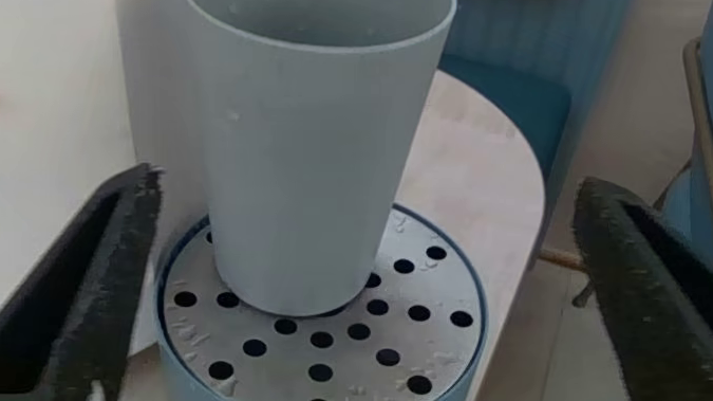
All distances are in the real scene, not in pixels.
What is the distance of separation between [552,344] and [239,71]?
126.0 cm

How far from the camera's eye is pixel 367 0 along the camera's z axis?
0.236 metres

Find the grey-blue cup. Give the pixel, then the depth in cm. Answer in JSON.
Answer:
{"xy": [308, 110], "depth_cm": 18.8}

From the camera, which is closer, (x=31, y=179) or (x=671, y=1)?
(x=31, y=179)

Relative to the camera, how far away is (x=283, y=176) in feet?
0.674

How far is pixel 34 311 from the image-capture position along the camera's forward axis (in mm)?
93

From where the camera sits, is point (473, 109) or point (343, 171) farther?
point (473, 109)

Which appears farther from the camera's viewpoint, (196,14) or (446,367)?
(446,367)

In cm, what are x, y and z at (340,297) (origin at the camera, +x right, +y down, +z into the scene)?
(-0.6, 3.6, 25.6)

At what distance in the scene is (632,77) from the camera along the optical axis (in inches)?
47.38

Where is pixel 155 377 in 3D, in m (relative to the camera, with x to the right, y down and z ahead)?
(-0.084, 0.073, 0.278)

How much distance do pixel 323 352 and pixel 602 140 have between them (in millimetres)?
1149

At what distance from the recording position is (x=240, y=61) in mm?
180

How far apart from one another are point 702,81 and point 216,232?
0.855m

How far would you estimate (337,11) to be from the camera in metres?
0.242

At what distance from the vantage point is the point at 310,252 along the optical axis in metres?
0.232

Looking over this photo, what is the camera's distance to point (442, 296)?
0.878 ft

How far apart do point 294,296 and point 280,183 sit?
5.6 centimetres
